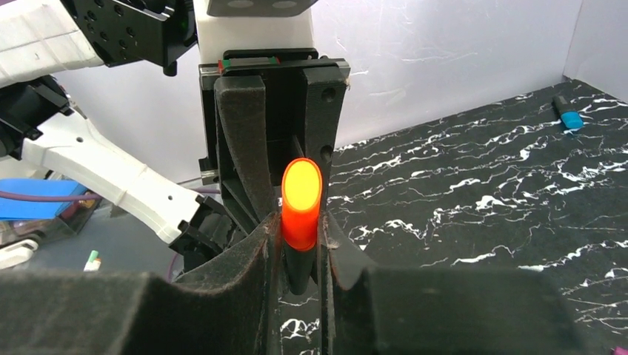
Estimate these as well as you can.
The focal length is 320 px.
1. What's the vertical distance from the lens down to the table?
41.9 centimeters
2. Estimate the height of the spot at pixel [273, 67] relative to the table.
36.4 centimeters
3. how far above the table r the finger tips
31.2 centimeters
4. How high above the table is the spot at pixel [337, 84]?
34.8 centimeters
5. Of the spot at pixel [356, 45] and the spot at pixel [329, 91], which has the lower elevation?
the spot at pixel [356, 45]
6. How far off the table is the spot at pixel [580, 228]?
0.0 centimeters
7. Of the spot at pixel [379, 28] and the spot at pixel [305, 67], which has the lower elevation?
the spot at pixel [379, 28]
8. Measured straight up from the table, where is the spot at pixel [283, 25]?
37.7 centimeters
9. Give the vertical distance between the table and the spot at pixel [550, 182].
0.0 centimeters
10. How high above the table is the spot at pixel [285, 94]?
34.8 centimeters
